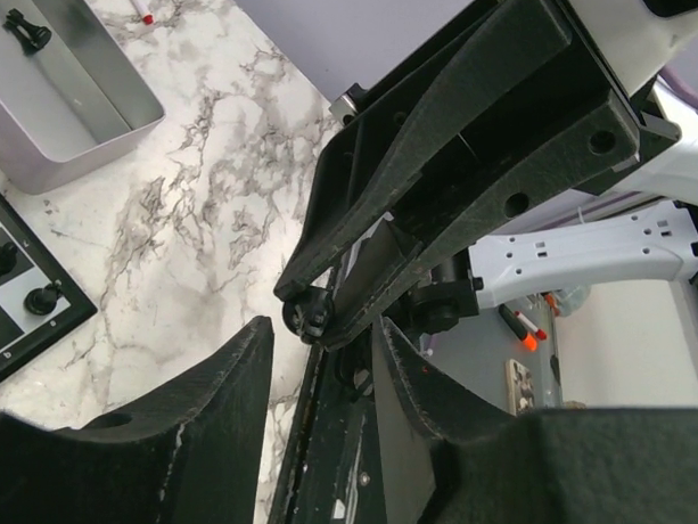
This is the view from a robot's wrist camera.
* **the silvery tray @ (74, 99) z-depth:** 15.4 in
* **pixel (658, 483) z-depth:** 1.2 in
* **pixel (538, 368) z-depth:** 35.5 in
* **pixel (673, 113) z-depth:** 11.8 in
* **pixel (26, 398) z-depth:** 11.9 in
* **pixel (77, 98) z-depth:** 15.5 in
